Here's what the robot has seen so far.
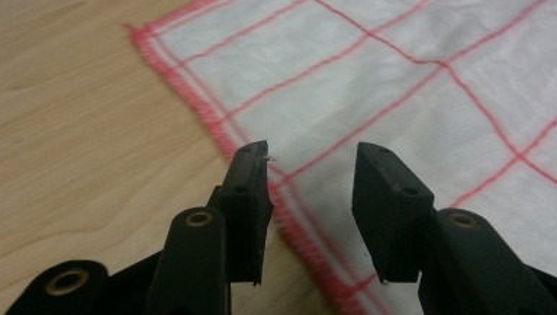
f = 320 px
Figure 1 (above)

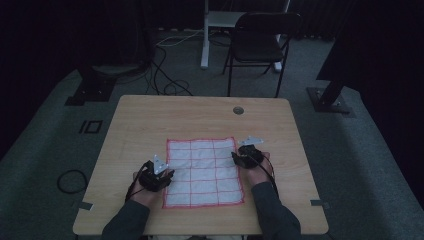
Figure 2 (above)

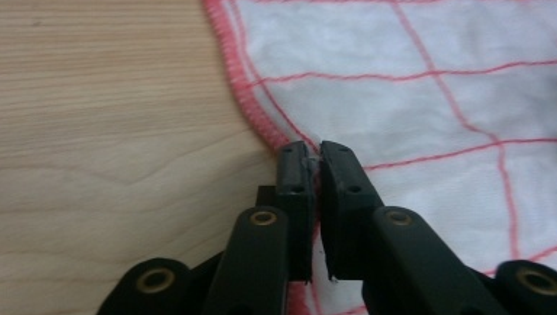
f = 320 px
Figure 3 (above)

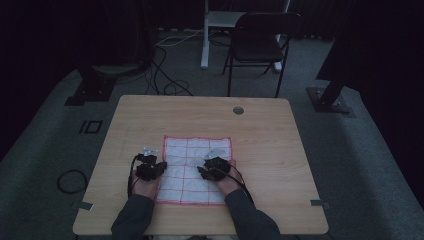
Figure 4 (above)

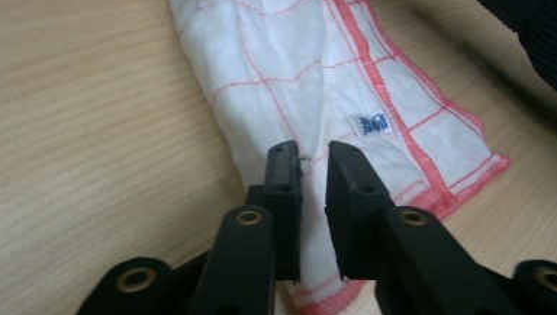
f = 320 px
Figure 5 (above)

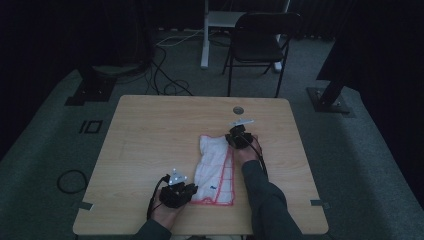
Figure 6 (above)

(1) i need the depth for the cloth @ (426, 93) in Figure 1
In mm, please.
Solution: Around 142mm.
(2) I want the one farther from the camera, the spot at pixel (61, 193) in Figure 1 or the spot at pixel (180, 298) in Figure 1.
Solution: Probably the spot at pixel (61, 193) in Figure 1.
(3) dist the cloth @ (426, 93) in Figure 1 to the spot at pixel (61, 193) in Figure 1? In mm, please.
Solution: It's about 170mm.
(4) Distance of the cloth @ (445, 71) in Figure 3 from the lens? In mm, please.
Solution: Estimated at 156mm.
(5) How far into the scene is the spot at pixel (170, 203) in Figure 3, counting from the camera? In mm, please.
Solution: Maybe 106mm.
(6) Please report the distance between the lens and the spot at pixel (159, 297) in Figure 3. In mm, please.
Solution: Looks like 54mm.
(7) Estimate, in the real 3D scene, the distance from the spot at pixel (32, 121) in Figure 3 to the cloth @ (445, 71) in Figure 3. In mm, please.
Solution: About 177mm, straight-line.
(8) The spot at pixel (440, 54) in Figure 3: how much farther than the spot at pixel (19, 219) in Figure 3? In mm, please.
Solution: 64mm.
